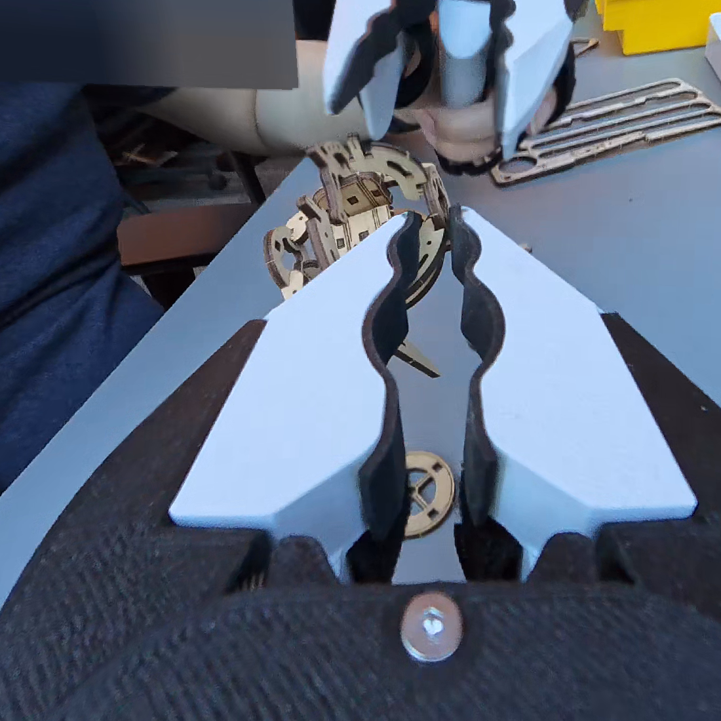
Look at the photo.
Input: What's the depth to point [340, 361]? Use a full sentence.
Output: Point [340, 361] sits 0.088 m from the camera.
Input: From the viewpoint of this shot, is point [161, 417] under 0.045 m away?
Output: No
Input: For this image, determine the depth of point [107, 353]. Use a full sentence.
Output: Seen from the camera, point [107, 353] lies at a depth of 0.341 m.
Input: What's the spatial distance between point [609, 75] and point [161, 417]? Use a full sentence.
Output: The real-world distance between point [609, 75] and point [161, 417] is approximately 0.461 m.
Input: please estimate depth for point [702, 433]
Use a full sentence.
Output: From the lens, point [702, 433] is about 0.070 m away.
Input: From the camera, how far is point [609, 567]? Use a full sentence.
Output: The estimated depth of point [609, 567] from the camera is 0.063 m.
